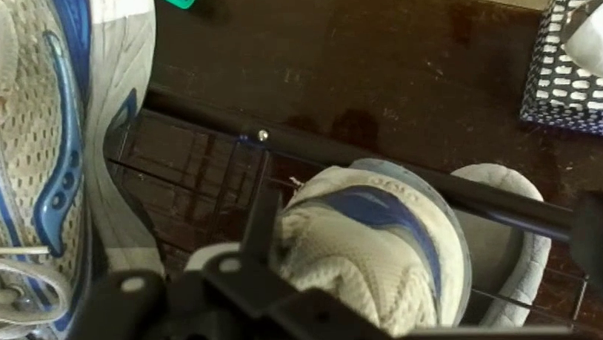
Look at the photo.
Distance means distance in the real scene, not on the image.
(1) Report the point-to-point distance between the spot at pixel (569, 92) and the spot at pixel (312, 102).
Solution: 27.3 cm
(2) the depth at the spot at pixel (569, 92)?
Solution: 39.3 cm
(3) How far apart are the spot at pixel (87, 213) and the spot at pixel (520, 177) in real space, point to point?
Solution: 26.2 cm
(4) I'm trying to tell which is farther from the camera, the spot at pixel (520, 177) or the spot at pixel (312, 102).
Solution: the spot at pixel (312, 102)
(5) Say how far the spot at pixel (293, 69) is from the spot at pixel (262, 12).
Solution: 7.8 cm
